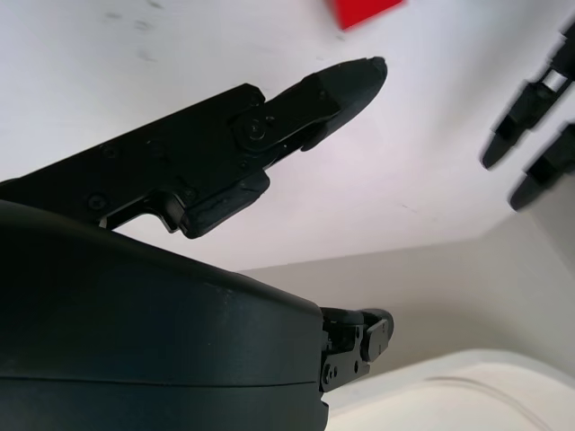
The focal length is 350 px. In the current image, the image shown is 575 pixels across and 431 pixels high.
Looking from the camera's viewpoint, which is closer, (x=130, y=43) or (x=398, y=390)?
(x=130, y=43)

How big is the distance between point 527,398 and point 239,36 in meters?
1.126

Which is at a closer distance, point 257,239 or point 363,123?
point 363,123

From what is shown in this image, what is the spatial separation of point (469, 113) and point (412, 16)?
0.193 meters

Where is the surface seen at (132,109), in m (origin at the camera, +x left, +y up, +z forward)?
(0.147, 0.098, 0.318)

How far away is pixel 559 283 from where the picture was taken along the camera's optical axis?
4.069 ft

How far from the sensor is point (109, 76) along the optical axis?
0.285 meters

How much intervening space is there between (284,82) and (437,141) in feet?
0.847

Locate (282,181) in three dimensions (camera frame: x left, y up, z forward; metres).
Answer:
(0.017, 0.048, 0.482)

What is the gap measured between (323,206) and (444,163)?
0.653ft

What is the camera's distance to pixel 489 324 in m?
1.113

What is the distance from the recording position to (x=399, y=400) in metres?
0.907

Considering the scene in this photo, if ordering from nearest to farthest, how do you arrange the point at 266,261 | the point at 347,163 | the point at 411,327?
the point at 347,163
the point at 266,261
the point at 411,327

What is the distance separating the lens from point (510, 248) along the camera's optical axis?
1260 millimetres

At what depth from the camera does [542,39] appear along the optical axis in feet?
1.214

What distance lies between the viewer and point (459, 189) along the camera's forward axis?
63.8 centimetres

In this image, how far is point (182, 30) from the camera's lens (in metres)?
0.268

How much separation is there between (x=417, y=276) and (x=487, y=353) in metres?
0.331

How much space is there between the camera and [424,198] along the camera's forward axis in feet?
2.104

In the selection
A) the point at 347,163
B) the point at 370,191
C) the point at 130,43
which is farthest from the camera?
the point at 370,191

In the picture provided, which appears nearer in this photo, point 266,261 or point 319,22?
point 319,22

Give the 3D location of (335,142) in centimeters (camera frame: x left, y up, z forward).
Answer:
(-5.0, 9.1, 43.4)

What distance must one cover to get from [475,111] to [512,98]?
4.7cm
